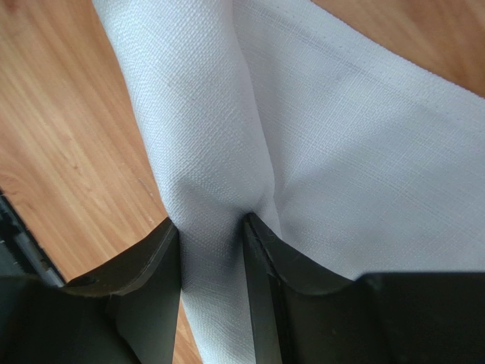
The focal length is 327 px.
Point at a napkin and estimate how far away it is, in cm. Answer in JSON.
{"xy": [352, 152], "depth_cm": 13.1}
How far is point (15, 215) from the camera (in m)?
0.278
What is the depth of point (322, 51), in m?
0.124
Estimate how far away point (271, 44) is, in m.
0.131
